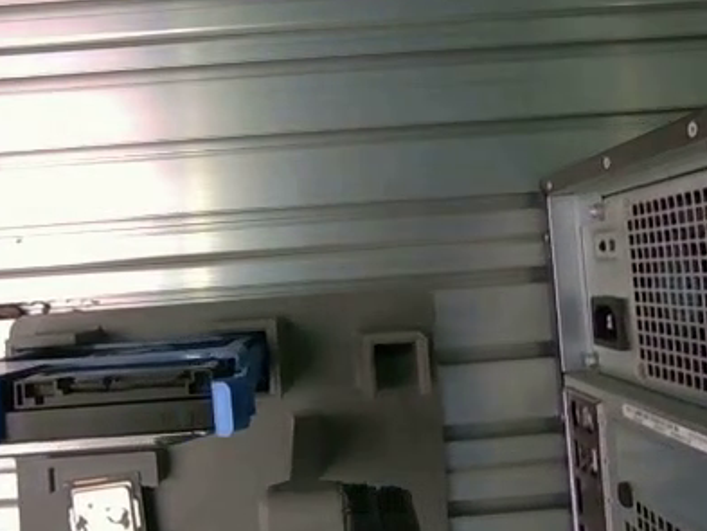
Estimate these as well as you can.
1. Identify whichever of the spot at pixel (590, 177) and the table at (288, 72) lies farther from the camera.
the table at (288, 72)
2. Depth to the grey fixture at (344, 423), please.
368 mm
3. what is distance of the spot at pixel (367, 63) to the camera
379 mm
